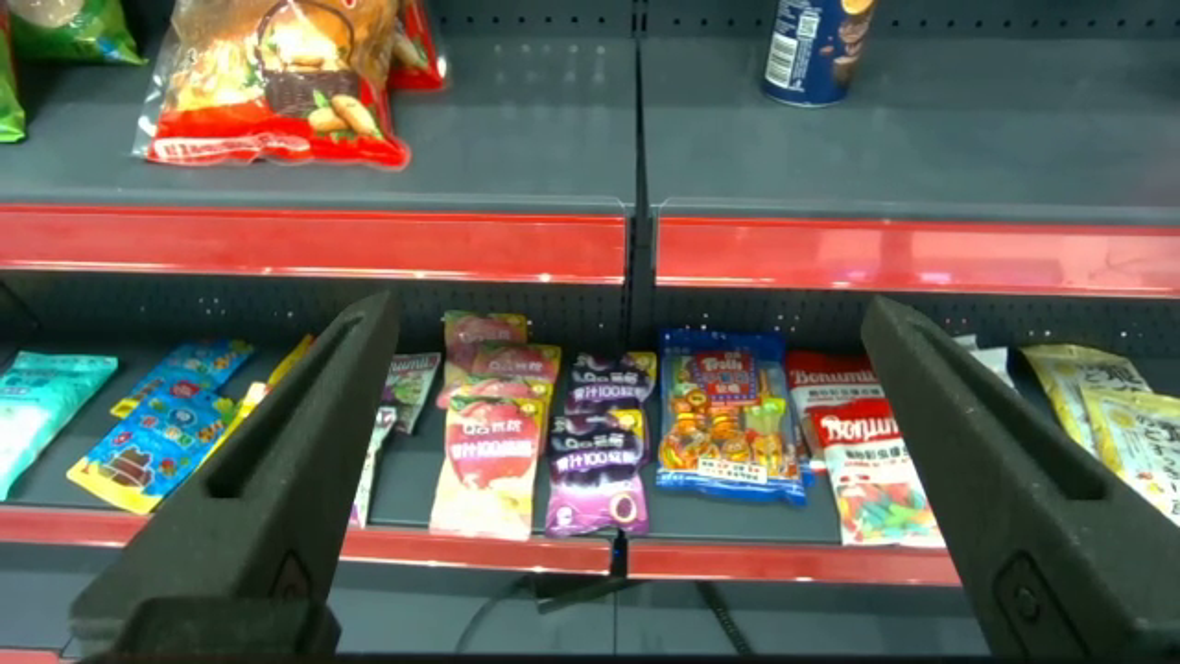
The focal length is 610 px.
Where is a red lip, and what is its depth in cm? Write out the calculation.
Location: (461, 240)
Edge pixels: (312, 275), (313, 210)
Size in pixels = sqrt((313 - 312)^2 + (275 - 210)^2) = 65 px
Actual size ≈ 3.9 cm
Distance = focal length * actual size / size in pixels = 610 * 3.9 / 65 = 36.6 cm
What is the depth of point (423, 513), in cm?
65.1
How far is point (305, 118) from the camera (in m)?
0.384
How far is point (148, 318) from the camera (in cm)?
85.0
